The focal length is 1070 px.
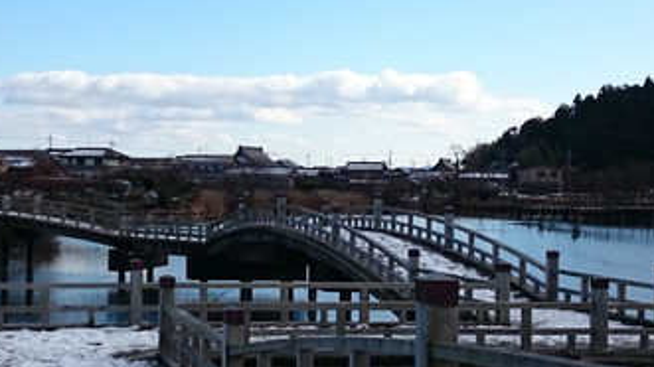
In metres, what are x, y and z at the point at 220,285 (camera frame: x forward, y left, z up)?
(17.62, 1.78, -1.69)

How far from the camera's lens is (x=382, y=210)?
1528 inches

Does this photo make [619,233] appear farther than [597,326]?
Yes

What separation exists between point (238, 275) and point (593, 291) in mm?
26798

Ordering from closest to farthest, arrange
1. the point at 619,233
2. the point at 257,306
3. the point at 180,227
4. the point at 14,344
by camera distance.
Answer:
the point at 257,306 → the point at 14,344 → the point at 180,227 → the point at 619,233

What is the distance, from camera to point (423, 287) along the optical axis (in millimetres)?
7356

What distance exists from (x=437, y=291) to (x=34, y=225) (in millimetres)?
42771

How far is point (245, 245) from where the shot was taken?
40309mm

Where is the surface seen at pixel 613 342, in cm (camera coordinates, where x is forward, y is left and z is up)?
(1853, -472, -266)

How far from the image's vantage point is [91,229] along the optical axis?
151 ft

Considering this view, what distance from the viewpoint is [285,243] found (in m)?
36.2

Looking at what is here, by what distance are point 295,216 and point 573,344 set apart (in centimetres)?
2078

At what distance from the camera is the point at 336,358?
1649cm

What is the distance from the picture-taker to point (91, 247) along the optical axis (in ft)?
225

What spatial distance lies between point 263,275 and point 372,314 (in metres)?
16.8

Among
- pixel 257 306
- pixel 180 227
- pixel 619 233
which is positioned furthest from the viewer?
pixel 619 233

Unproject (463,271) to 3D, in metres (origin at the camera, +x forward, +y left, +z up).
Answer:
(26.76, -3.29, -2.16)

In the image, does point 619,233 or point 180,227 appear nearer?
point 180,227

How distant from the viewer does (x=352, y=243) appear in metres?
28.8

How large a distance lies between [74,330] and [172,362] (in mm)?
5226

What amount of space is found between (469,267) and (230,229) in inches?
616

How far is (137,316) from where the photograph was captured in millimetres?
19630
